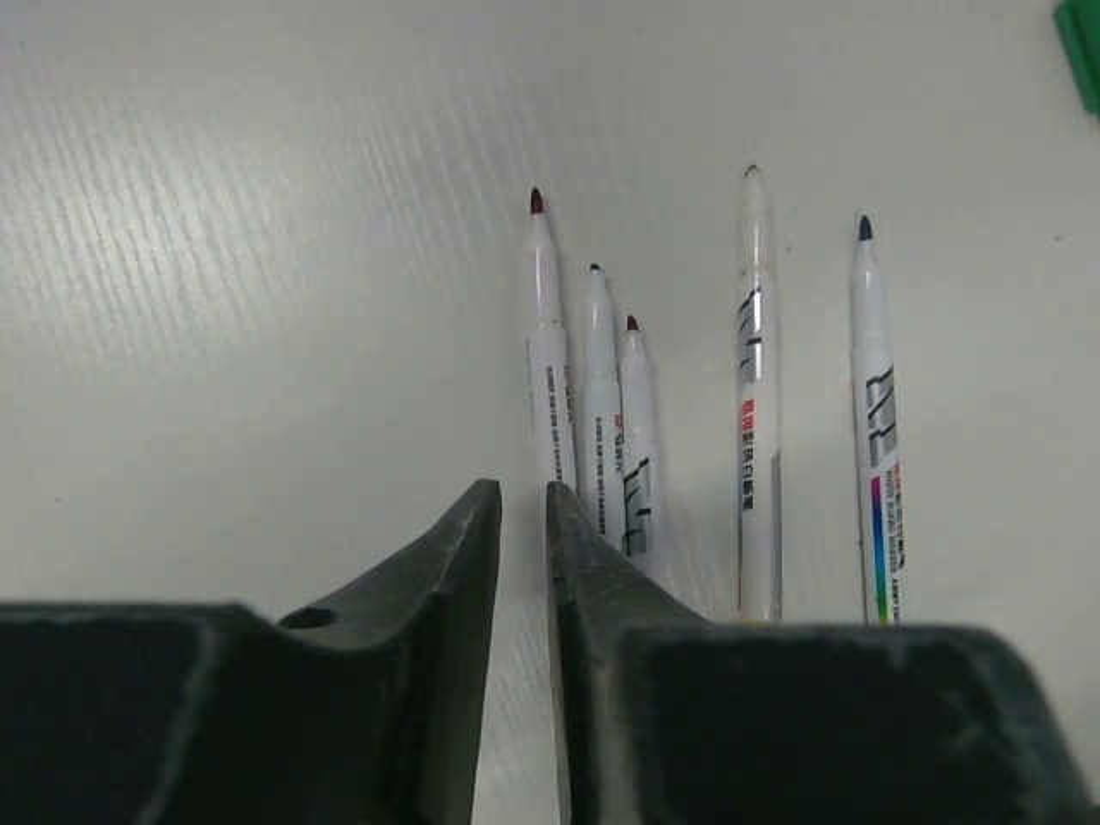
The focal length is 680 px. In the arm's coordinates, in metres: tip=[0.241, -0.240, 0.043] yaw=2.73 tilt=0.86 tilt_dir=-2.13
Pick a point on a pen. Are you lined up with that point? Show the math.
Pen: at (872, 356)
Spot straight below the gripper: (536, 486)
Error right in the picture: about 0.092 m
Error up in the picture: about 0.035 m
Picture right, in the arm's axes = (cos(yaw), sin(yaw)) = (cos(2.73), sin(2.73)) = (-0.916, 0.400)
Picture up, in the arm's axes = (-sin(yaw), cos(yaw)) = (-0.400, -0.916)
Move = error right * picture right + error up * picture up = 0.092 * (-0.916, 0.400) + 0.035 * (-0.400, -0.916) = (-0.098, 0.005) m
Goal = tip + move = (0.241, -0.240) + (-0.098, 0.005) = (0.143, -0.235) m
Distance to move = sqrt((-0.098)^2 + 0.005^2) = 0.098 m
Lined up (within 0.02 m)? 0.098 >= 0.02, so no
